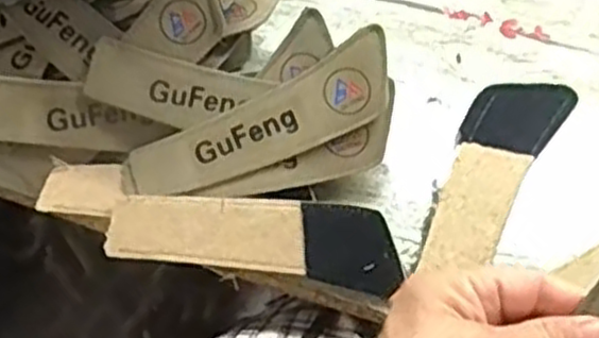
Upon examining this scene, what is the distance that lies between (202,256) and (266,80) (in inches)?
4.22

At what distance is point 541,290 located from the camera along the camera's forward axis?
29.6cm

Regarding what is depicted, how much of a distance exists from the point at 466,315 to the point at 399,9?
0.969ft

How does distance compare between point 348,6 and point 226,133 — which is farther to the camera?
point 348,6

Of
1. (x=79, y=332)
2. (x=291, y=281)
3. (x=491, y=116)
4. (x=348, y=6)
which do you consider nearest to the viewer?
(x=291, y=281)

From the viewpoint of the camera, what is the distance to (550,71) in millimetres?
482

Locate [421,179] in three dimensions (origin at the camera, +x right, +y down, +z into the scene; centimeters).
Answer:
(7.0, 0.6, 44.6)

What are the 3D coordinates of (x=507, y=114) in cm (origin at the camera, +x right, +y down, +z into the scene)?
(12.4, -3.3, 46.5)

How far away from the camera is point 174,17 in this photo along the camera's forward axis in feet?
1.450

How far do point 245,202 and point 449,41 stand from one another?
181 millimetres

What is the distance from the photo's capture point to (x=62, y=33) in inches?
17.56

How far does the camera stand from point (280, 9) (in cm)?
52.1

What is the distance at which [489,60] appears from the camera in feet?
1.617

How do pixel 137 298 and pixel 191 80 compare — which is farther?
pixel 137 298

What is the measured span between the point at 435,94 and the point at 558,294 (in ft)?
0.676

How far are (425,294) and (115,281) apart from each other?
0.654m

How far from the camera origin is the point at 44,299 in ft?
2.851

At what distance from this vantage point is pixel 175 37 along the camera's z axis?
1.464 ft

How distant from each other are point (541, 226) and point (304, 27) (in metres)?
0.172

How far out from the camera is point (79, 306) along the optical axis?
0.873m

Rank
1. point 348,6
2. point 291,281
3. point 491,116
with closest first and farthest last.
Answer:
point 291,281 < point 491,116 < point 348,6

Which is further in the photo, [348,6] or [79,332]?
[79,332]

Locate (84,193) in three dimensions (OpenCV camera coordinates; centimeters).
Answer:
(-11.9, 1.4, 43.3)
